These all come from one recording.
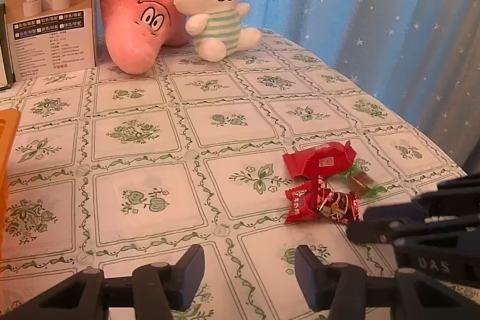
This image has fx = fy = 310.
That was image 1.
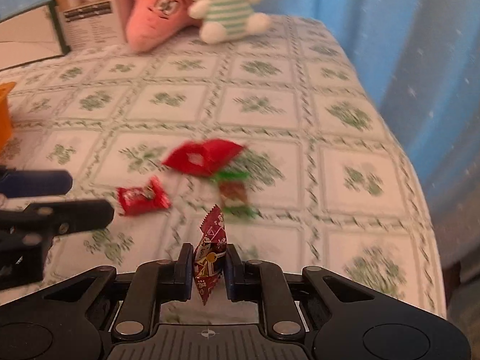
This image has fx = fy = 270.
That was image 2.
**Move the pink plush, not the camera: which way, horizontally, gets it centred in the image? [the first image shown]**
right

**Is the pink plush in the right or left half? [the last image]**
left

